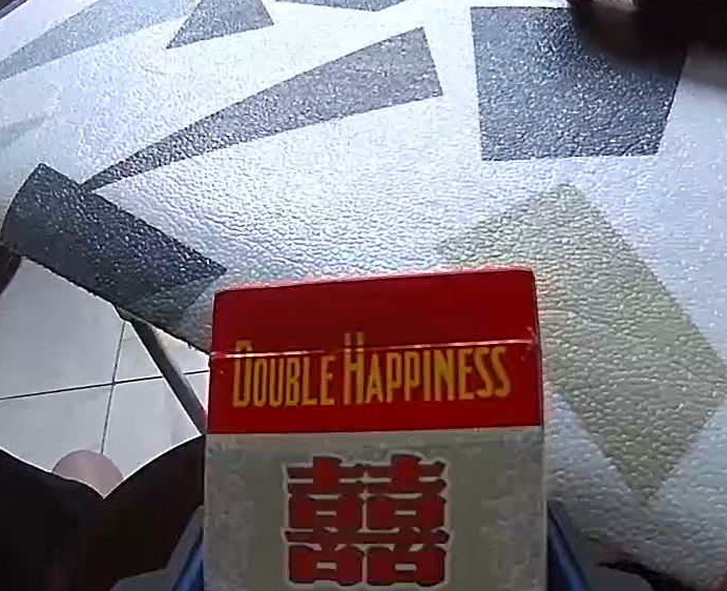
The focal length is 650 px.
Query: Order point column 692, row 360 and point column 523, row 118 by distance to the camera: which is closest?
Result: I'd say point column 692, row 360.
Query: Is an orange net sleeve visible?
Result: no
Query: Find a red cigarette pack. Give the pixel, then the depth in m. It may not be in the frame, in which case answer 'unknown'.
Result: column 375, row 537, 0.091 metres
